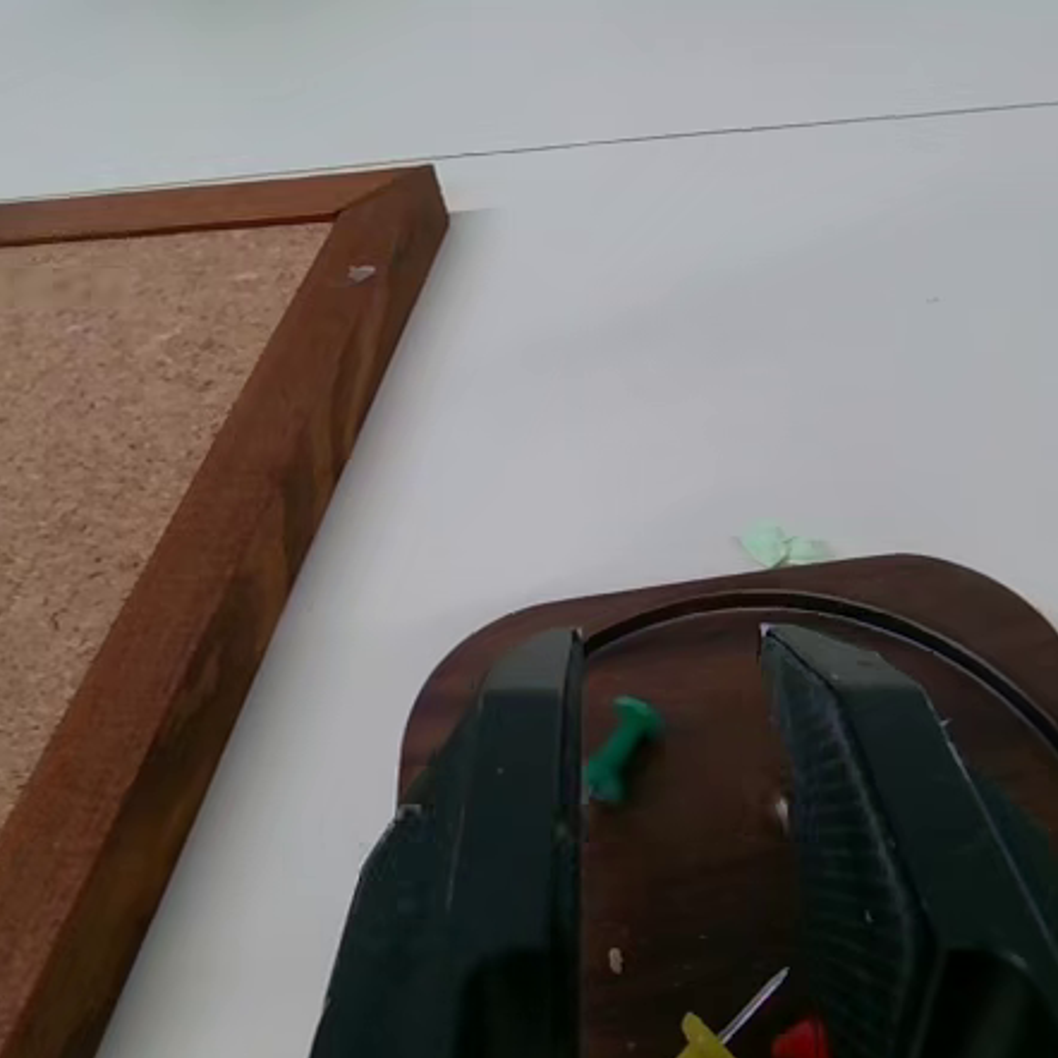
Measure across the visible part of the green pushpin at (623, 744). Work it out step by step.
Real size ≈ 1.5 cm
Opposite edges: (599, 800), (643, 701)
Size in the image = √((643 − 599)² + (800 − 701)²) = 108 px
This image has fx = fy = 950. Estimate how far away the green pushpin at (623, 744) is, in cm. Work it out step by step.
Depth = focal length × real size / size in the image = 950 × 1.5 / 108 = 13.2 cm
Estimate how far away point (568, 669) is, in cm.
8.6
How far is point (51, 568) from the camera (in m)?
0.16
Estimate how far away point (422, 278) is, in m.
0.22
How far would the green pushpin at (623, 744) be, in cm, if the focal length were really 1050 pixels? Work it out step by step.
Depth = focal length × real size / size in the image = 1050 × 1.5 / 108 = 14.6 cm
